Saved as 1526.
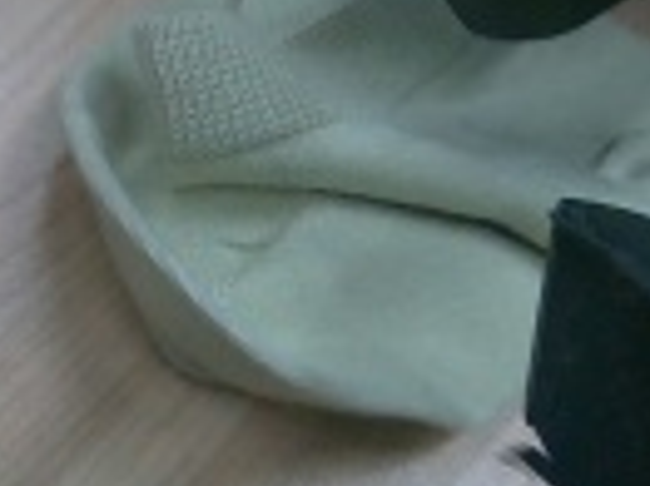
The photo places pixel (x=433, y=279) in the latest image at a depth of 141 millimeters.
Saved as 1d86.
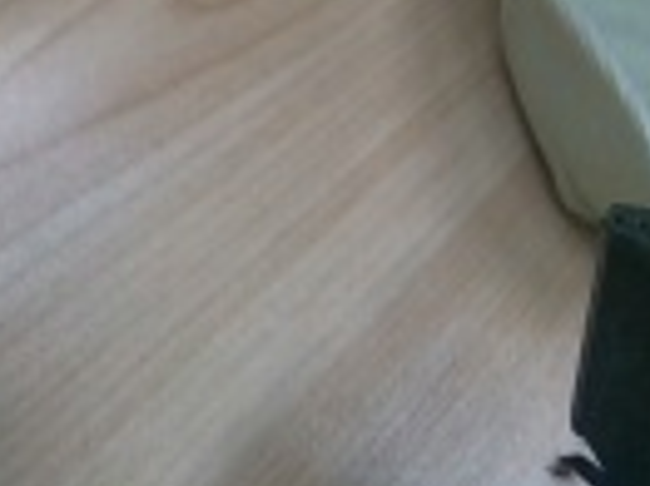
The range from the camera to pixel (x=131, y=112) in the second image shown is 133 millimeters.
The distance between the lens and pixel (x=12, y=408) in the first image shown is 124 millimeters.
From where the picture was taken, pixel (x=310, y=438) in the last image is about 121 millimeters away.
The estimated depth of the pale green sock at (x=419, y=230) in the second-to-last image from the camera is 146 millimeters.
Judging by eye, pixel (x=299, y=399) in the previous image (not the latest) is 132 millimeters from the camera.
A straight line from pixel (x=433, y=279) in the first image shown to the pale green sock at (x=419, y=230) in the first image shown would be 8 millimeters long.
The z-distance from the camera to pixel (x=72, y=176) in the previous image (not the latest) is 144 millimeters.
